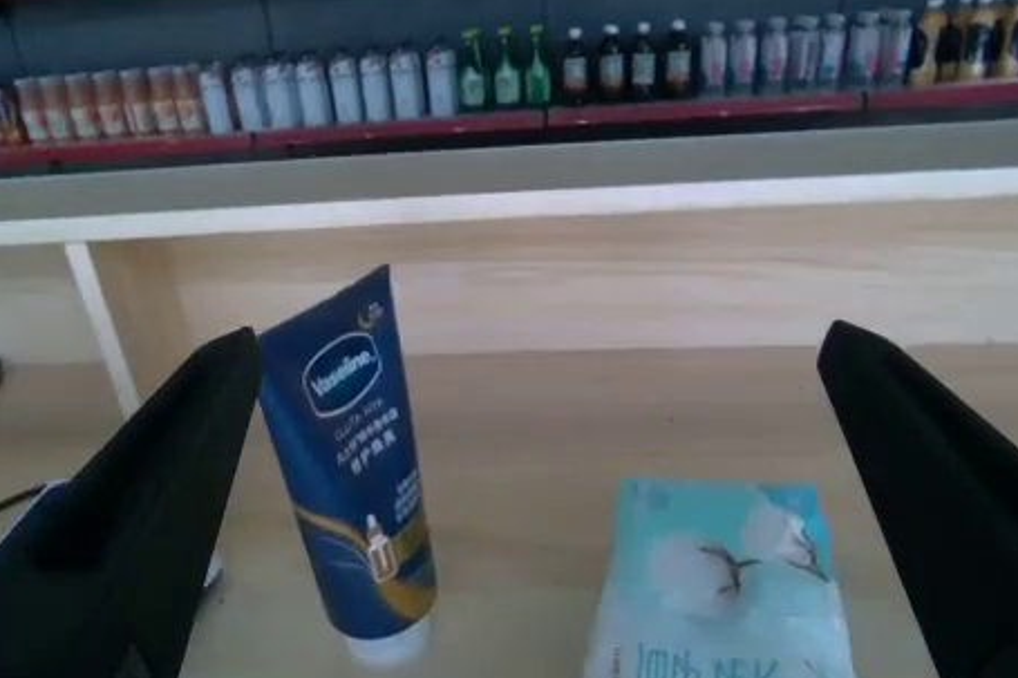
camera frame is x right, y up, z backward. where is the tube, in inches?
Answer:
(-2.4, -0.2, -11.1)
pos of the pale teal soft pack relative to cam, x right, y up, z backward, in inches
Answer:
(3.7, -4.4, -11.7)
